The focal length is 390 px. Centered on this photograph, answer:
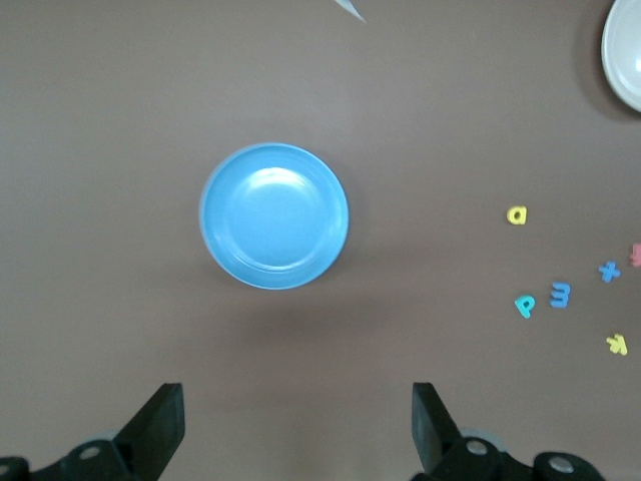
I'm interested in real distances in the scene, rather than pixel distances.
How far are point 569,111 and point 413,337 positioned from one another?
0.39 metres

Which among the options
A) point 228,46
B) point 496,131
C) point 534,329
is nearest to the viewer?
point 228,46

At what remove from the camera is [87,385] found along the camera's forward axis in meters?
0.57

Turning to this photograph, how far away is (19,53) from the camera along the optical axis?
1.614 feet

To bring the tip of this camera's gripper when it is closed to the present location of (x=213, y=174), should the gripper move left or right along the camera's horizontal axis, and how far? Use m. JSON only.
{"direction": "left", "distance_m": 0.132}

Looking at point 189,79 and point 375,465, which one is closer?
point 189,79

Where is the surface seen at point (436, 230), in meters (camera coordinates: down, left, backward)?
(-0.020, -0.162, -0.558)

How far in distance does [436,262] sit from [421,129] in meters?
0.19

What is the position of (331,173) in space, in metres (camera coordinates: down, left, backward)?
(-0.093, -0.010, -0.511)

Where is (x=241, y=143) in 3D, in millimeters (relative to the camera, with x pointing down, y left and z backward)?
(-137, 110, -524)

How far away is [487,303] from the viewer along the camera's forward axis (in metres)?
0.58

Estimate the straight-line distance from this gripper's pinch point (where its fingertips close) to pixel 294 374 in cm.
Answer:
44.3

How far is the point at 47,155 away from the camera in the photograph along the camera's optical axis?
514mm

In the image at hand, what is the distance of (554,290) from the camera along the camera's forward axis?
22.93 inches

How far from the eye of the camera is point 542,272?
1.895 ft

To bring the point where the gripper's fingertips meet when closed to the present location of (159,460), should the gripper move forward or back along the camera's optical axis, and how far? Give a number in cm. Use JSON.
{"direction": "back", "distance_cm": 3.6}

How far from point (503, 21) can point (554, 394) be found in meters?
0.56

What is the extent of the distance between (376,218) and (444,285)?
14.3 centimetres

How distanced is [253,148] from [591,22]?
483 millimetres

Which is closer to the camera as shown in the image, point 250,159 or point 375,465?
point 250,159

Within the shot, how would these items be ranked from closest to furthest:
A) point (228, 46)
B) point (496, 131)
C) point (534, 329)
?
point (228, 46) < point (496, 131) < point (534, 329)

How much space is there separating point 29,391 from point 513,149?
2.579 feet

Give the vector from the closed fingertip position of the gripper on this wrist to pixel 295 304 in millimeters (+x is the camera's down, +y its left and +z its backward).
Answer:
(24, 30, -402)

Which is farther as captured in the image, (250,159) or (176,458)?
(176,458)

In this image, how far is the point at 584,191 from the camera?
559 millimetres

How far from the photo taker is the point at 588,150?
0.55 metres

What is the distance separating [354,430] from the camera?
60.7 centimetres
